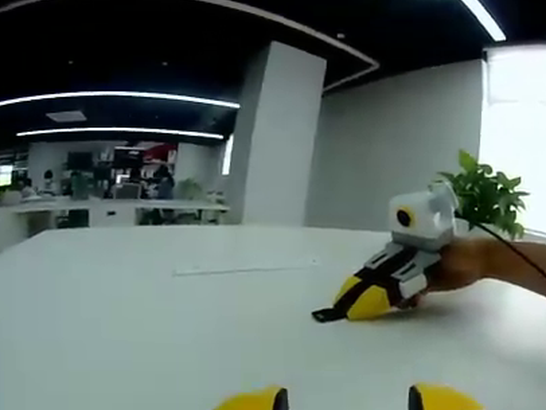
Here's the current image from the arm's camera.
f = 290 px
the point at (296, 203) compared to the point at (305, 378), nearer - the point at (305, 378)
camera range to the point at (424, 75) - 8.1 ft
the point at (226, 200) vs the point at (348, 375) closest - the point at (348, 375)
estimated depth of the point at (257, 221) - 9.1 ft
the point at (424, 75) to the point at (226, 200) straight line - 8.3 ft
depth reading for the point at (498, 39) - 5.1 ft
